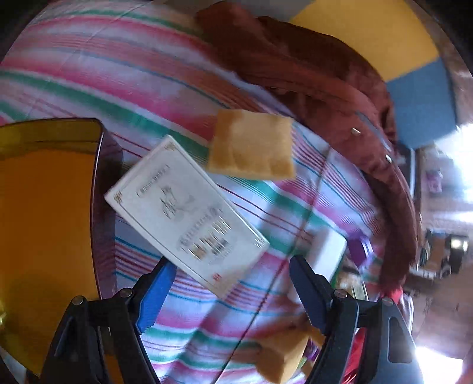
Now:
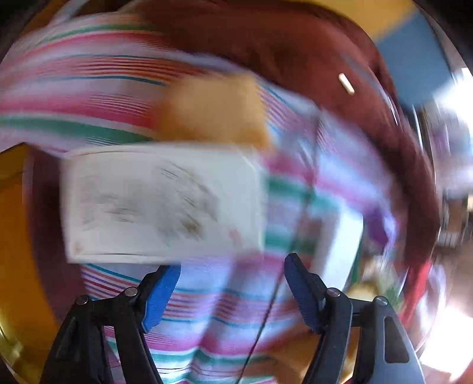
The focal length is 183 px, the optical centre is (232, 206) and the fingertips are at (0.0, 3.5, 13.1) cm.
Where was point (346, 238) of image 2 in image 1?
[331, 252]
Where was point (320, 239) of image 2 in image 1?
[311, 249]
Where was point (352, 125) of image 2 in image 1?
[353, 165]
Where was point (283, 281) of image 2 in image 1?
[278, 277]
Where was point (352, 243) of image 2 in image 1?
[335, 256]
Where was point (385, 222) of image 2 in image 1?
[365, 245]
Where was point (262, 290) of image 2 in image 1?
[262, 282]
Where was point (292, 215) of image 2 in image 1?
[294, 226]
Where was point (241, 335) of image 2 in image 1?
[238, 319]
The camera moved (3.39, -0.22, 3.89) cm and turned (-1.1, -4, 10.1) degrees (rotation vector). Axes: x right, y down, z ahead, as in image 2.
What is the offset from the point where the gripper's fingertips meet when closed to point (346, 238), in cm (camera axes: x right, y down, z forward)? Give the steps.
In image 1: (331, 252)
Lens distortion: too large to triangulate
Estimated depth: about 15.6 cm
Right of the camera: about 11.5 cm
Down from the camera: about 3.2 cm
Offset = (right, down, depth) - fingertips = (11.5, 3.2, 15.6) - (0.0, 3.5, 13.1) = (11.5, -0.3, 2.5) cm
Is that point where the fingertips would close? no
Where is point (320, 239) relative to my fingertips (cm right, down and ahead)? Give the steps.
In image 1: (311, 249)
Lens distortion: too large to triangulate
Estimated depth: about 15.0 cm
Right of the camera: about 8.0 cm
Down from the camera: about 3.0 cm
Offset = (right, down, depth) - fingertips = (8.0, 3.0, 15.0) - (0.0, 3.5, 13.1) = (8.0, -0.5, 1.9) cm
Is that point where the fingertips would close? no
